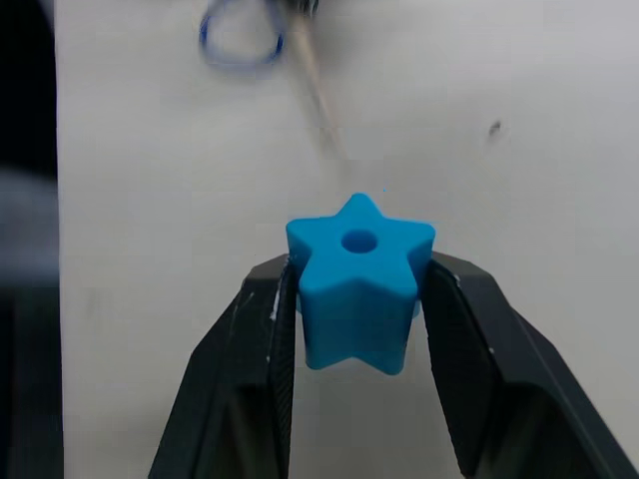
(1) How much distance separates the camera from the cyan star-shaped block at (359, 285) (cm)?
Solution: 8 centimeters.
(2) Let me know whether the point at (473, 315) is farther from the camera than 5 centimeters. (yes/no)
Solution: Yes.
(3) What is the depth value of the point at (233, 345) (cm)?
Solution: 6 centimeters.
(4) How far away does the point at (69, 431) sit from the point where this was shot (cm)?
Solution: 10 centimeters.
